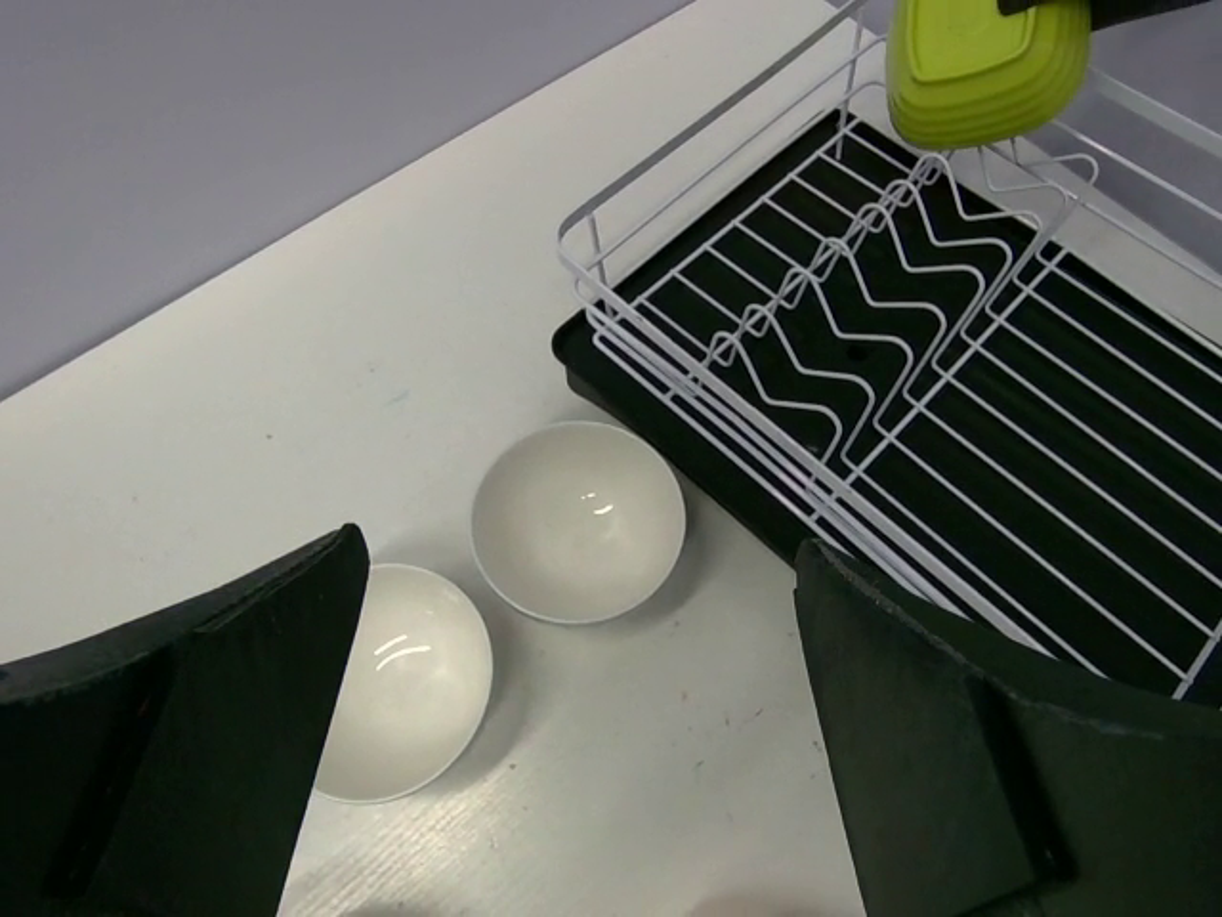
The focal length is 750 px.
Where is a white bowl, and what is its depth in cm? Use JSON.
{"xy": [579, 520], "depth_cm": 45.0}
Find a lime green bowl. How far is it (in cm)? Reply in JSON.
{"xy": [978, 75], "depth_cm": 38.1}
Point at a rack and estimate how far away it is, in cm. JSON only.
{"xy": [930, 348], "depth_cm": 44.0}
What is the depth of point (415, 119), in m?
0.573
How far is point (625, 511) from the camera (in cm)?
44.7
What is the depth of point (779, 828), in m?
0.401
